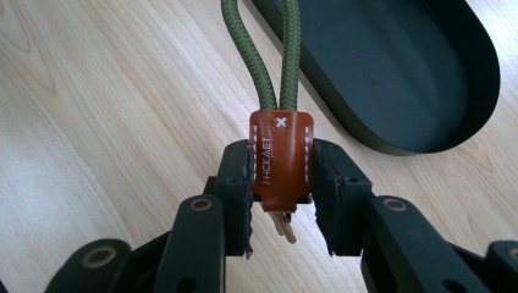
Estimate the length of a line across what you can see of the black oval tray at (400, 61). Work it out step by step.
Real size ~ 16.9 cm
Edges: (308, 77), (499, 77)
Apparent size = 499 - 308 = 191 px
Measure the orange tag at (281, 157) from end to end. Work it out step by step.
Real size ~ 3.5 cm
Edges: (281, 110), (281, 211)
Apparent size = 211 - 110 = 101 px
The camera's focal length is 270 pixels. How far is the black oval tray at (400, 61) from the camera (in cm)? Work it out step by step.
Depth = focal length * real size / apparent size = 270 * 16.9 / 191 = 23.9 cm
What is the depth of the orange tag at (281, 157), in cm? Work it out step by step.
Depth = focal length * real size / apparent size = 270 * 3.5 / 101 = 9.4 cm
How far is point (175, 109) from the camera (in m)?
0.22
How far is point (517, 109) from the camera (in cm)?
26.5
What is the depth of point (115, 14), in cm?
22.7
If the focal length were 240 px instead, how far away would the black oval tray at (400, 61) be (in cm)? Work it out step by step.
Depth = focal length * real size / apparent size = 240 * 16.9 / 191 = 21.2 cm
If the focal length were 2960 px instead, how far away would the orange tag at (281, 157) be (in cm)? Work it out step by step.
Depth = focal length * real size / apparent size = 2960 * 3.5 / 101 = 102.6 cm
